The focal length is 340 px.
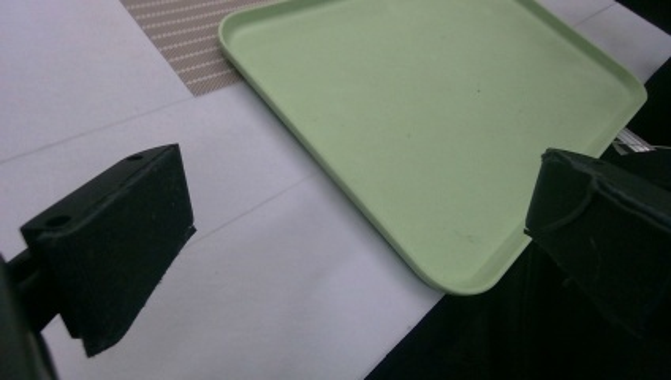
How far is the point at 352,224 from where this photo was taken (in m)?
0.205

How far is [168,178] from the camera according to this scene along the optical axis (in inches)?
3.08

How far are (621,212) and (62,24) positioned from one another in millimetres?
311

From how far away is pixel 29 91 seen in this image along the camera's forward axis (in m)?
0.196

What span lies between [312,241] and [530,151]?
0.664 ft

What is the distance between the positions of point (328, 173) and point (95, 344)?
0.537ft

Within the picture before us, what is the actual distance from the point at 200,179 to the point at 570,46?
0.434 metres

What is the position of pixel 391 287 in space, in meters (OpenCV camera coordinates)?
(0.032, 0.054, 0.190)

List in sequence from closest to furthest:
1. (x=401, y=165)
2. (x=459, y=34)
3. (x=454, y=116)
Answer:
(x=401, y=165) < (x=454, y=116) < (x=459, y=34)

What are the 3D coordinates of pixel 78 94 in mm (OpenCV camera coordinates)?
(-153, -57, 203)

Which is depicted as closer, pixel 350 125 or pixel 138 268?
pixel 138 268

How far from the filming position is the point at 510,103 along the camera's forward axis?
1.004 feet

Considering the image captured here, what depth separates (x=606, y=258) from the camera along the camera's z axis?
0.065m

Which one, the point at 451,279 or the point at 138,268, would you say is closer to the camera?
the point at 138,268

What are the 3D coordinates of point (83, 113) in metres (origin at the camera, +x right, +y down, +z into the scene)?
(-0.146, -0.044, 0.197)

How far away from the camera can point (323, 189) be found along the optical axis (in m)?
0.214

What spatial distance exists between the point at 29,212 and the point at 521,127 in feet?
1.111

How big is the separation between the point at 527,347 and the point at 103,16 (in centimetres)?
35.2

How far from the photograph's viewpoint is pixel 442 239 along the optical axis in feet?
0.694

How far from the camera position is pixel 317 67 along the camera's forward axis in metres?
0.267

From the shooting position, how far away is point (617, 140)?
12.88 inches

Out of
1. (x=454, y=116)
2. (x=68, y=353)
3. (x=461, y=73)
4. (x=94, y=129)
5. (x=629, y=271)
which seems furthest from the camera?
(x=461, y=73)

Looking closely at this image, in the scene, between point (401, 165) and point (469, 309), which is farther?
point (401, 165)
